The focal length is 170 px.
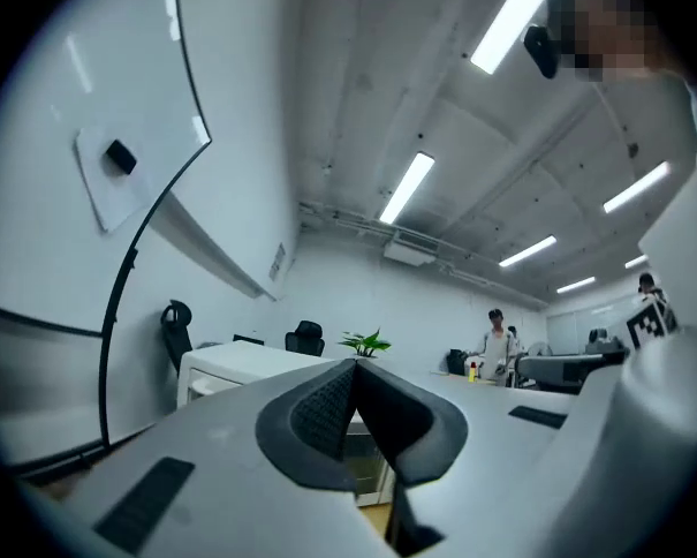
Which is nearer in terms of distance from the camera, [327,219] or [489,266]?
[327,219]

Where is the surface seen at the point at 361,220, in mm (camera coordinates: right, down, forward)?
(228, -1053, 3031)

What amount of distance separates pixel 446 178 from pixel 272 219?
240.9 cm

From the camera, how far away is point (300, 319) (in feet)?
9.451

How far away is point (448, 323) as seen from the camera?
3.357 metres

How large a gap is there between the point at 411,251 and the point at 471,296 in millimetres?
2140

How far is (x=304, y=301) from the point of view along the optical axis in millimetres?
2982

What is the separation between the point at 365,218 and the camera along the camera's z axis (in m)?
2.914

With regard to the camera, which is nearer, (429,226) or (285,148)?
(285,148)

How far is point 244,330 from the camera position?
79.07 inches

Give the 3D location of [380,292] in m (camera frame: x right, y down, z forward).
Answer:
(0.618, 0.256, 3.285)

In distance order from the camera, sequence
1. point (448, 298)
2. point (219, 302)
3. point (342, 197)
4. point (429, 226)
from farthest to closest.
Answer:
point (448, 298)
point (429, 226)
point (342, 197)
point (219, 302)

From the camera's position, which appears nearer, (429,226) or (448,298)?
(429,226)

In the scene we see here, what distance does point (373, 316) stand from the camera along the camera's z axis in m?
3.129

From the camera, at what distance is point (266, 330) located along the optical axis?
2755 millimetres

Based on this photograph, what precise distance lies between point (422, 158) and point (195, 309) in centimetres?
235.5

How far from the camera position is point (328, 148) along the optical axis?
5.265 feet

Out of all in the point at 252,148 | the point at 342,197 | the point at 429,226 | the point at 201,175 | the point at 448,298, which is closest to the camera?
the point at 201,175

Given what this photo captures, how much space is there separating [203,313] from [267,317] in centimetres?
164.6

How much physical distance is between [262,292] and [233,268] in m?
0.888

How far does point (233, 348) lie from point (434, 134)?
2555 millimetres

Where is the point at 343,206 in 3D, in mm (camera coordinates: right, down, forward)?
(-82, -1251, 2873)

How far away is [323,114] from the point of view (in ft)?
4.510
